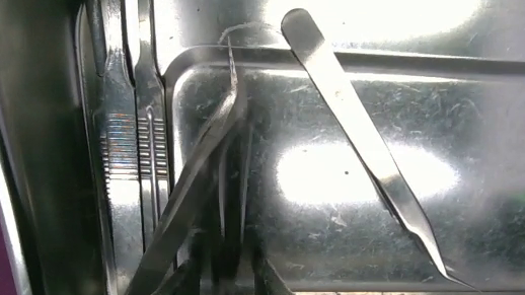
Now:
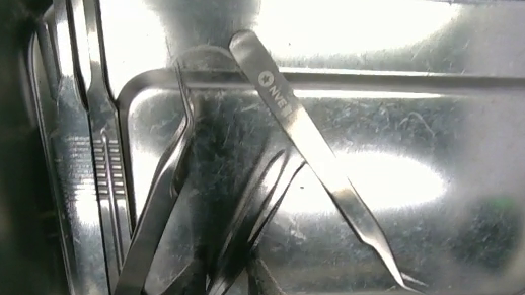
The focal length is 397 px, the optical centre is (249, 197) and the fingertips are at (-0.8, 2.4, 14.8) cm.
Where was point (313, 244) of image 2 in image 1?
[353, 232]
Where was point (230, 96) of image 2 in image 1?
[279, 76]
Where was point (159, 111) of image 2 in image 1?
[206, 89]
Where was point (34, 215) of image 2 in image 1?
[74, 193]
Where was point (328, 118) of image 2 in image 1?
[379, 102]
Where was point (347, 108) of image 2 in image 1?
[398, 93]
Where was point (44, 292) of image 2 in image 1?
[81, 273]
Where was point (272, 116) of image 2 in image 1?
[321, 98]
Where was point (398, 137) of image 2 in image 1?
[448, 123]
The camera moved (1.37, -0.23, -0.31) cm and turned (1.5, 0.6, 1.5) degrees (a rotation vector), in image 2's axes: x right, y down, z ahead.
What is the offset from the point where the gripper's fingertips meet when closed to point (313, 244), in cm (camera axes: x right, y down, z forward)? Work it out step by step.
Match in image 1: (353, 232)
Lens distortion: small
Without the rotation = (353, 232) rotated by (-1.5, -0.6, -1.5) degrees = (350, 240)
Parallax in x = 350 - 313 = 37 px
Pixels from centre = 350 - 249 = 101 px
Depth = (focal length · move right - pixels from centre · move ahead) / parallax = (397 · 1.37 - 101 · (-0.31)) / 37 = (543.89 - (-31.31)) / 37 = 575.2 / 37 = 15.5 cm
Right of the camera = (x - centre x) · depth / focal length = (313 - 249) · 15.5 / 397 = 2.5 cm
Down from the camera = (y - centre y) · depth / focal length = (244 - 197) · 15.5 / 397 = 1.8 cm
From the fingertips = (right, down, depth) - fingertips = (2.5, 1.8, 15.5) - (-0.8, 2.4, 14.8) = (3.3, -0.6, 0.7) cm
Between the fingers? maybe
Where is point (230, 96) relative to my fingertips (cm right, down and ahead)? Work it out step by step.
Match in image 1: (279, 76)
Lens distortion: small
Without the rotation = (279, 76) rotated by (-1.5, -0.6, -1.5) degrees = (272, 87)
Parallax in x = 272 - 230 = 42 px
Pixels from centre = 272 - 249 = 23 px
Depth = (focal length · move right - pixels from centre · move ahead) / parallax = (397 · 1.37 - 23 · (-0.31)) / 42 = (543.89 - (-7.13)) / 42 = 551.02 / 42 = 13.1 cm
Right of the camera = (x - centre x) · depth / focal length = (230 - 249) · 13.1 / 397 = -0.6 cm
Down from the camera = (y - centre y) · depth / focal length = (96 - 197) · 13.1 / 397 = -3.3 cm
From the fingertips = (right, down, depth) - fingertips = (-0.6, -3.3, 13.1) - (-0.8, 2.4, 14.8) = (0.2, -5.7, -1.7) cm
Between the fingers? no
